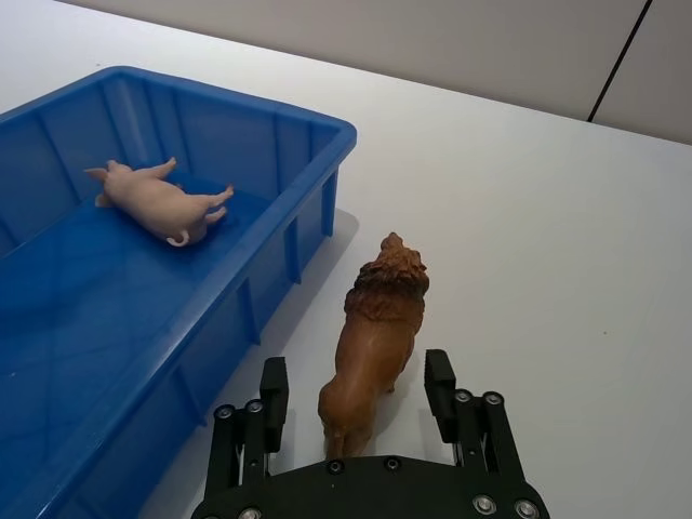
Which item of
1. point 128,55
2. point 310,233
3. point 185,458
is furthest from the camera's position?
point 128,55

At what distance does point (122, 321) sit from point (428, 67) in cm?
40.9

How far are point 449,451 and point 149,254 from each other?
20.1cm

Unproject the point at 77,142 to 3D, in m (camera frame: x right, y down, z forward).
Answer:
(-0.168, -0.074, 0.266)

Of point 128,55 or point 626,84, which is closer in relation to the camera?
point 626,84

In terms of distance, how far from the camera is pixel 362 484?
4.17 inches

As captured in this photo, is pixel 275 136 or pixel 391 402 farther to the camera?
pixel 275 136

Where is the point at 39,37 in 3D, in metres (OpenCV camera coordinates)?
(-0.352, -0.257, 0.487)

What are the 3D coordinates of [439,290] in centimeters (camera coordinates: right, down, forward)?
(5.9, 1.9, 26.3)

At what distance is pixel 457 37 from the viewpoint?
0.441 meters

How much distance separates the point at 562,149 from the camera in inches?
15.48

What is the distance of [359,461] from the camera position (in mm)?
113

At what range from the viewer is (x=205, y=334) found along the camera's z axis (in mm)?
165

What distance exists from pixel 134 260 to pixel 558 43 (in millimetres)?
425

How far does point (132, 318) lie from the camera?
8.90 inches

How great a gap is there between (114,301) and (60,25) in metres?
0.472

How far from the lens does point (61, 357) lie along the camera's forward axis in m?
0.207

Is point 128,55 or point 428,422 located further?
point 128,55

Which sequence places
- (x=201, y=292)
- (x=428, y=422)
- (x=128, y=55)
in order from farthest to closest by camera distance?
1. (x=128, y=55)
2. (x=428, y=422)
3. (x=201, y=292)

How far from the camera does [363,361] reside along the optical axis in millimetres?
163

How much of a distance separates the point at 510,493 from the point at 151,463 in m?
0.129

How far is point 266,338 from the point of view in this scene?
0.745 feet

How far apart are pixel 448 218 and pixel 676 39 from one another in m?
0.282
